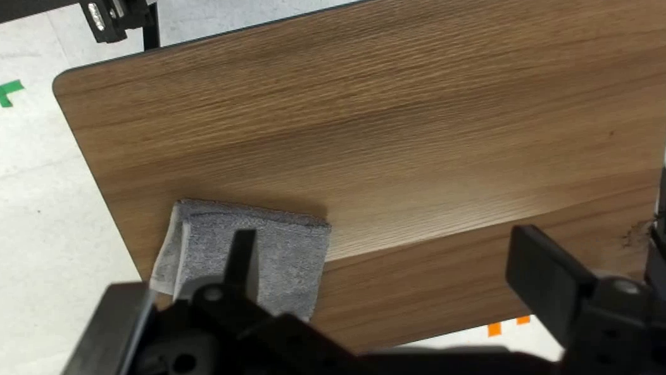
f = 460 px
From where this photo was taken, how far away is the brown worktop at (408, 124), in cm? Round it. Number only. 48
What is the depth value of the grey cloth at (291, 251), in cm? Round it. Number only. 51
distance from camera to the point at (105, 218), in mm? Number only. 1169
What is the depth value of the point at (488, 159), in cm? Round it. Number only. 52
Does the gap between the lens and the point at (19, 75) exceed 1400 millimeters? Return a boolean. False
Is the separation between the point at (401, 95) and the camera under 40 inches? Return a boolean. True
